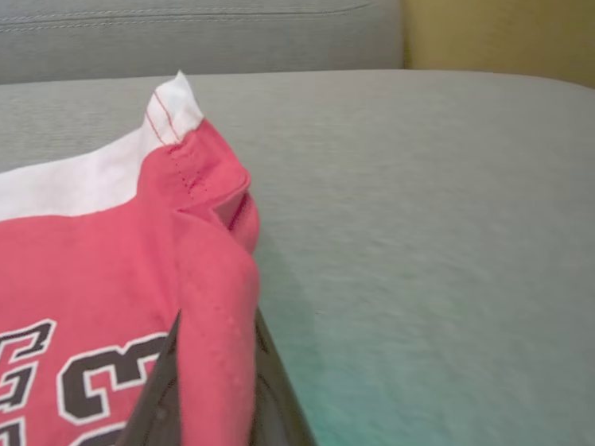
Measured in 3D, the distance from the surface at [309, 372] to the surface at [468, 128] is 160 millimeters.
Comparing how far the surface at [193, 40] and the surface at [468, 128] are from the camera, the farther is the surface at [193, 40].
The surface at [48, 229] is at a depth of 131 millimeters.
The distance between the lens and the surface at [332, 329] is 134 millimeters.
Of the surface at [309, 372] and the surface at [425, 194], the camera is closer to the surface at [309, 372].
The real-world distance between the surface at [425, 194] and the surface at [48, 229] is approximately 155 millimeters.
